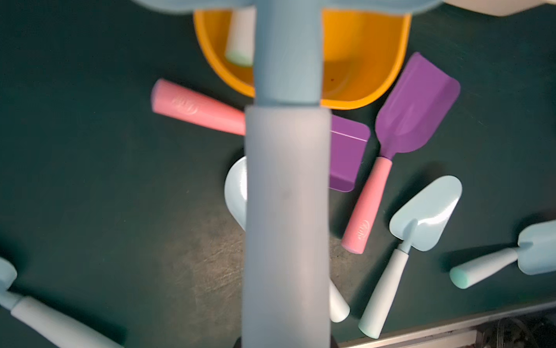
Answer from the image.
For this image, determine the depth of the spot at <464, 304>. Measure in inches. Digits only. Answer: 14.4
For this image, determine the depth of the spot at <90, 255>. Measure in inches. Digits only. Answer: 10.2
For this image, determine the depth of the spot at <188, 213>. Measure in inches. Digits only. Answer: 10.6
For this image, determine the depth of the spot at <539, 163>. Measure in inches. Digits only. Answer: 13.5
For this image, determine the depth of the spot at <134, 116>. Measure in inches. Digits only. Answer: 9.6
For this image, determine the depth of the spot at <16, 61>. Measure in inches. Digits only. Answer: 8.8
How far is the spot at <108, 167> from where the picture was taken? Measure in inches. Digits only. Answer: 9.8
